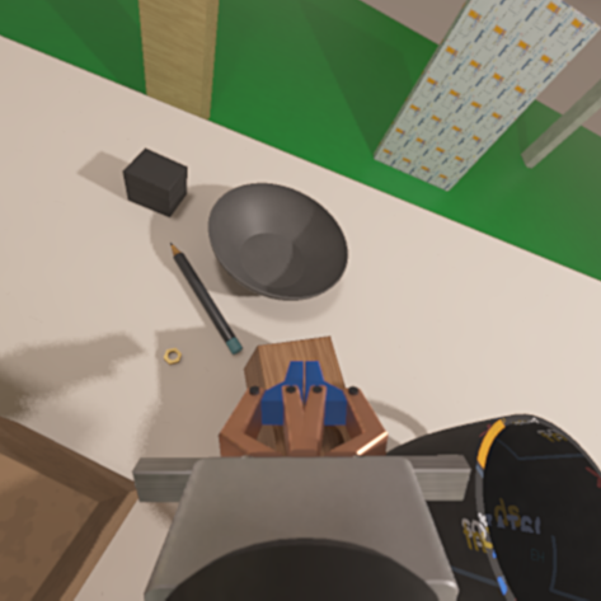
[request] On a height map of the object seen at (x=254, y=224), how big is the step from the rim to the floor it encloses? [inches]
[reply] 1.3 in
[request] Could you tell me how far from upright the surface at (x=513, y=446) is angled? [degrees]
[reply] 2°
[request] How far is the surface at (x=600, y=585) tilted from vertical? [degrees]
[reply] 1°
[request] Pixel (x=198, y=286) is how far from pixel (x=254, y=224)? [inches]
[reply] 3.3 in
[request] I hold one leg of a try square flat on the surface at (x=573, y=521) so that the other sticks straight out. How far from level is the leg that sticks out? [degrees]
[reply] 1°
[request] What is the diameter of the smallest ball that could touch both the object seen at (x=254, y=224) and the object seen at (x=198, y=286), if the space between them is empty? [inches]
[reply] 0.8 in
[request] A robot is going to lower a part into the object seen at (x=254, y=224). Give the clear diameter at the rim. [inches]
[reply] 4.5 in
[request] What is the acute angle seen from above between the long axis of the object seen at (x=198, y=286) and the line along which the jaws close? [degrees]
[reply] 53°
